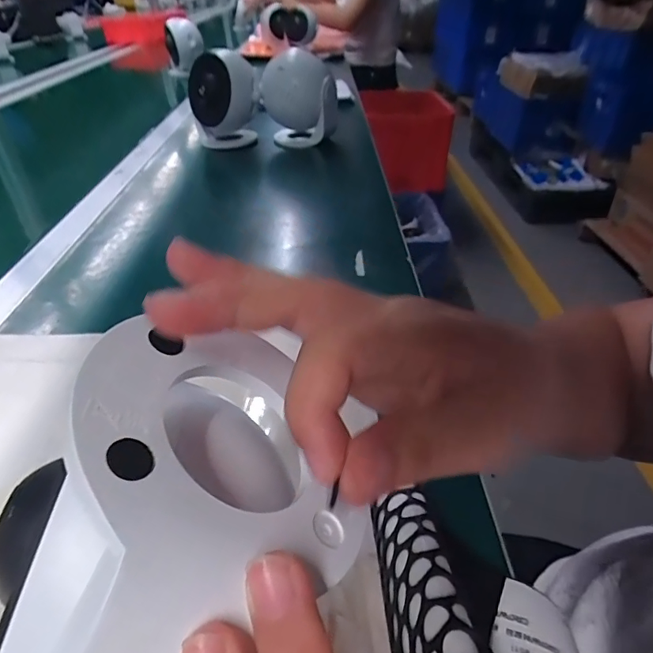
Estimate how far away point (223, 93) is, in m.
0.693
